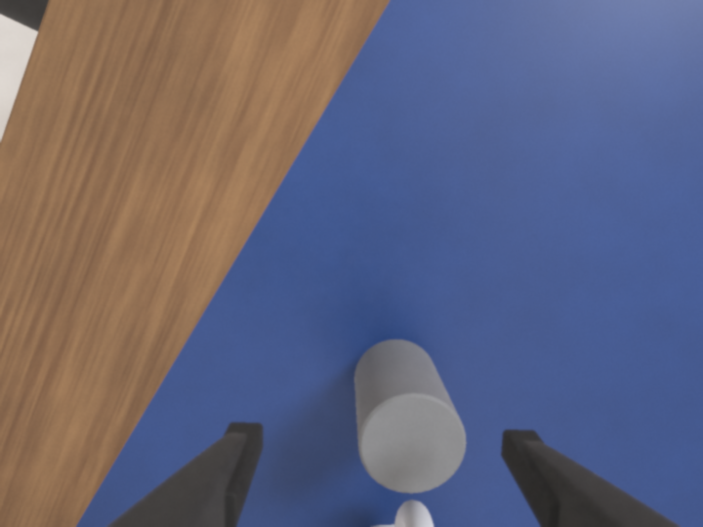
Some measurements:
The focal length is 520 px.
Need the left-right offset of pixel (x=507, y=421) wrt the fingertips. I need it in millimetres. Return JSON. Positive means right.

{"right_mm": 59}

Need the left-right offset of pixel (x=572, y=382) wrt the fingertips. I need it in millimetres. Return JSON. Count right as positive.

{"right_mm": 86}

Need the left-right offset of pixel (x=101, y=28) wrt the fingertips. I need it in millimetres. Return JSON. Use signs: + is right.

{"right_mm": -102}

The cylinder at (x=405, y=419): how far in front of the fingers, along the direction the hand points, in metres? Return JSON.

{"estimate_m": 0.028}

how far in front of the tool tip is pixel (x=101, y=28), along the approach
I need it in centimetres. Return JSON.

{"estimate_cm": 7.9}

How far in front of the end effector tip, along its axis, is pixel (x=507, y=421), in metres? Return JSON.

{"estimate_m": 0.085}

